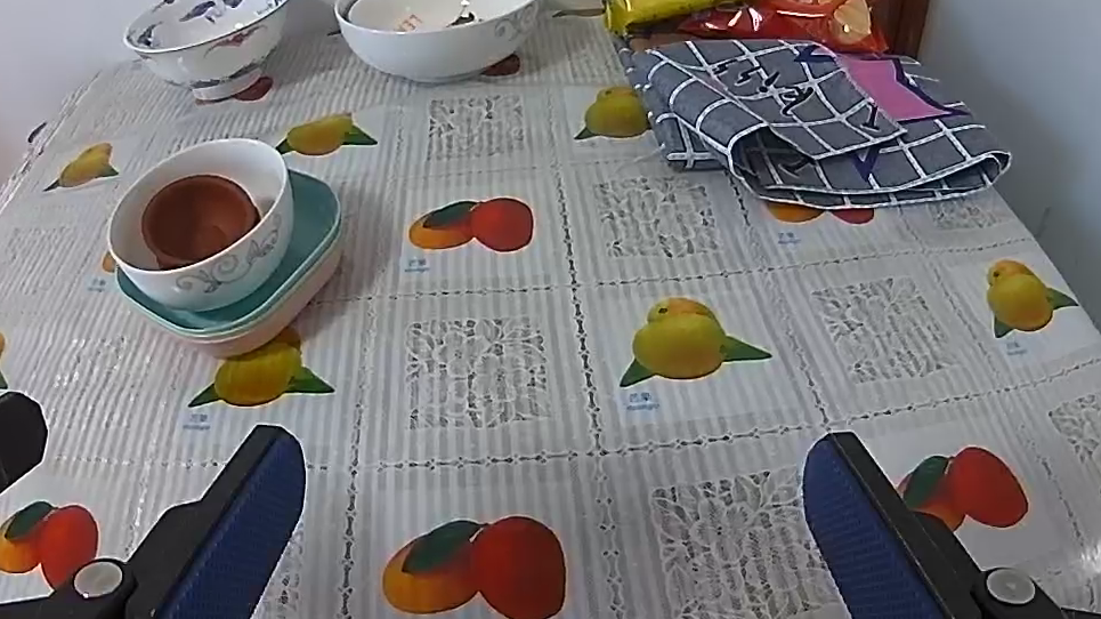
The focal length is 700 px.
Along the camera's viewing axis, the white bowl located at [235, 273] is 14.2 inches out.
